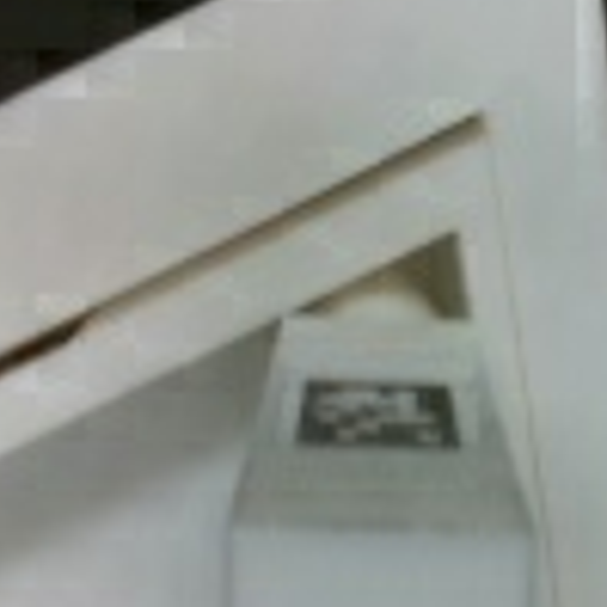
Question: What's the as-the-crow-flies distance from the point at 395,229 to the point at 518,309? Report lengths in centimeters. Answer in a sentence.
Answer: The Euclidean distance from the point at 395,229 to the point at 518,309 measures 2 centimeters.

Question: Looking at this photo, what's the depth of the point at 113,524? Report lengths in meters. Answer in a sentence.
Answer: In this image, the depth of the point at 113,524 is roughly 0.19 meters.

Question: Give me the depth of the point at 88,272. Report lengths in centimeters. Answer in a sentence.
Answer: The range from the camera to the point at 88,272 is 16 centimeters.

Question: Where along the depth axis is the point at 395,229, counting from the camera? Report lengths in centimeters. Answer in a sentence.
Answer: The point at 395,229 has a depth from the camera of 15 centimeters.

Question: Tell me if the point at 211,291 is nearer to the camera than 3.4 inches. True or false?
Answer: False.

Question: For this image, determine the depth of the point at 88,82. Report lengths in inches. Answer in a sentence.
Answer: The depth of the point at 88,82 is 6 inches.

